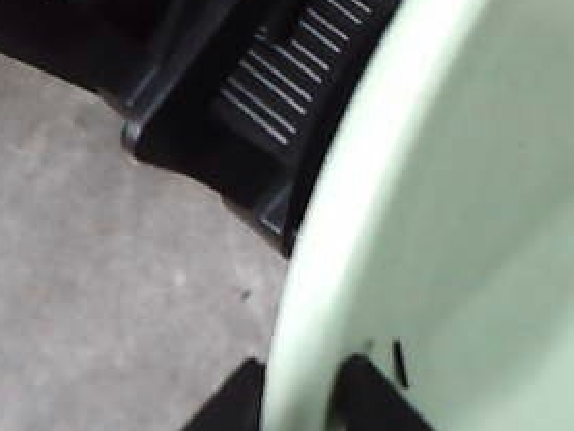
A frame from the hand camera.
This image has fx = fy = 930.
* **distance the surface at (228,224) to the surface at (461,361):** 13.3cm.
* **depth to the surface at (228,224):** 26.8cm.
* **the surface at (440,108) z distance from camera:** 9.6cm.
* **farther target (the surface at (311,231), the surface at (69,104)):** The surface at (69,104).
